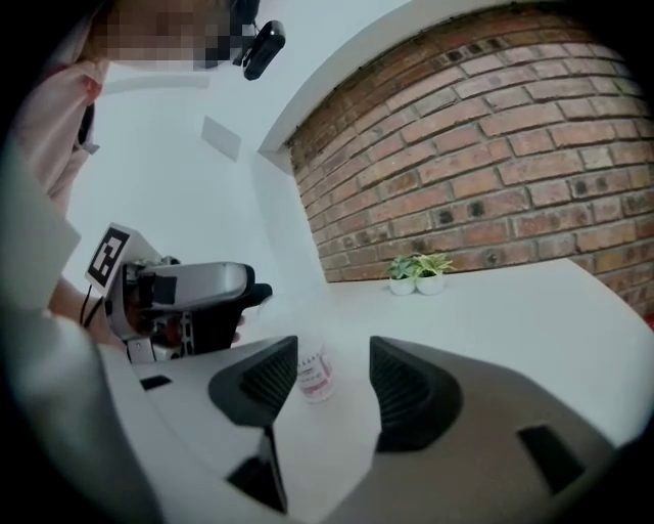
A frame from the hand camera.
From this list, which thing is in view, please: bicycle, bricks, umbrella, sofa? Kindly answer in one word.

Bricks

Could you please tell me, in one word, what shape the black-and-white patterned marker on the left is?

Square

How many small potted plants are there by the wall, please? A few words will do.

Two potted plants

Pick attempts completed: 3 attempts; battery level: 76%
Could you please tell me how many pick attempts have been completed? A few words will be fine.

3 attempts

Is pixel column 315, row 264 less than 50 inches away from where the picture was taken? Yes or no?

Yes.

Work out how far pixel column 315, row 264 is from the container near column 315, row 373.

21.7 inches.

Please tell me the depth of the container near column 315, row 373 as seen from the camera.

5.5 inches.

